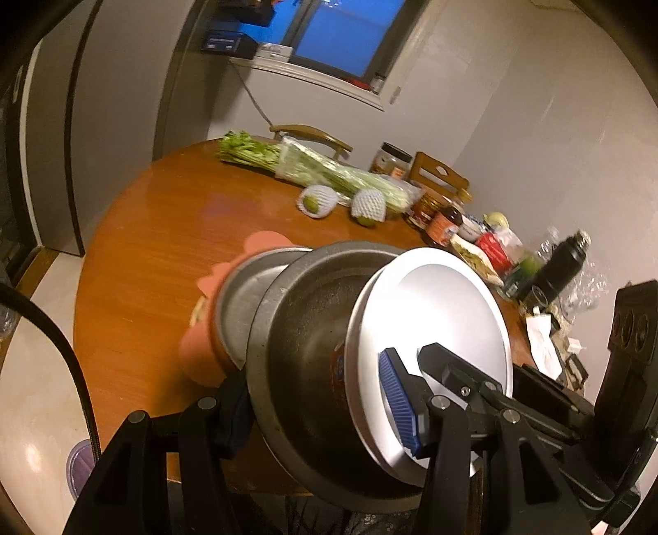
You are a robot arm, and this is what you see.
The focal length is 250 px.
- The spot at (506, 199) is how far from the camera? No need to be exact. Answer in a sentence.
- It's 101 cm away.
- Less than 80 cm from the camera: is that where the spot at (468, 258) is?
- Yes.
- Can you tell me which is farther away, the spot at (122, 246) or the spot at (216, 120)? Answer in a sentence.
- I think the spot at (216, 120).
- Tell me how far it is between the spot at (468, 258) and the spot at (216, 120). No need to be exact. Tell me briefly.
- ~140 cm
